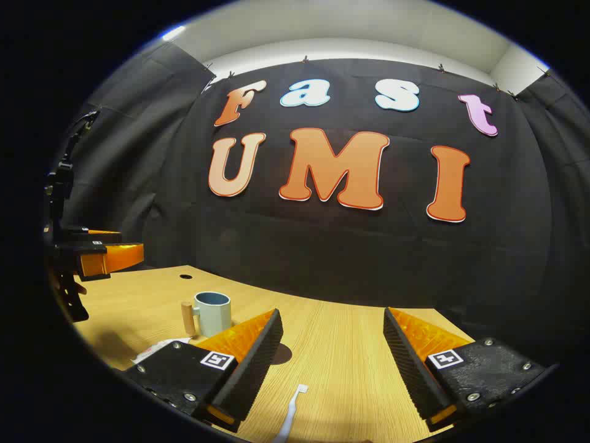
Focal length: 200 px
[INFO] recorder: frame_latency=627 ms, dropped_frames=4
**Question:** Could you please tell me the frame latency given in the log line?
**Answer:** It is 627 ms.

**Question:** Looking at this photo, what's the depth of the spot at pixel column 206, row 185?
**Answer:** 75.8 cm

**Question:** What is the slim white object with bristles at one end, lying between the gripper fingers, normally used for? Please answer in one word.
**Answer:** Brushing

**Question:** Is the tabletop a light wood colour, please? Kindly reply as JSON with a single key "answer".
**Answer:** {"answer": "yes"}

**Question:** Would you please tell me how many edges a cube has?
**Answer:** A cube has twelve edges.

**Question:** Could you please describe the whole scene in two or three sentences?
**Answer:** A wide, fisheye view looks across a light wooden table holding a few small items, including a mug and a toothbrush, with two black and orange gripper fingers in the foreground. Behind the table hangs a dark curtain decorated with large colourful letters. Another black and orange device is visible at the left edge.

